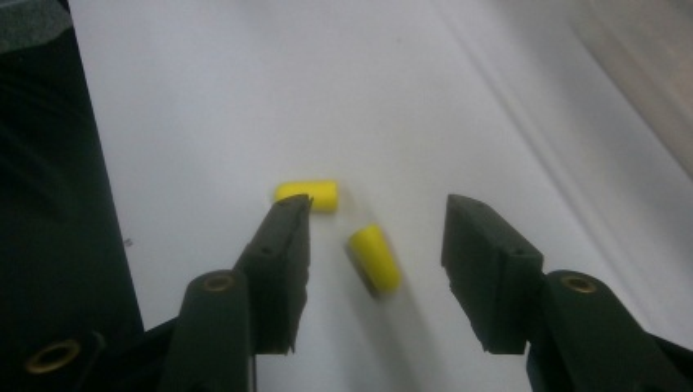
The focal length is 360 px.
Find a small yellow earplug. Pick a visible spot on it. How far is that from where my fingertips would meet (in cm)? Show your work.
Where the fingertips would meet: at (374, 216), depth ~ 11.2 cm
Small yellow earplug: at (368, 247), depth ~ 13.6 cm
Forward = object depth - fingertip depth = 13.6 - 11.2 = 2.4 cm
Right of the fingertips ~ 0.0 cm
Down from the fingertips ~ 1.3 cm
Total distance = sqrt(forward**2 + right**2 + down**2) = sqrt(2.4**2 + 0.0**2 + 1.3**2) = 2.7 cm
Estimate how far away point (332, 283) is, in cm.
13.9
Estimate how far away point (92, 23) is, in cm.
17.3
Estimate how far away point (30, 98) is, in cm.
20.7
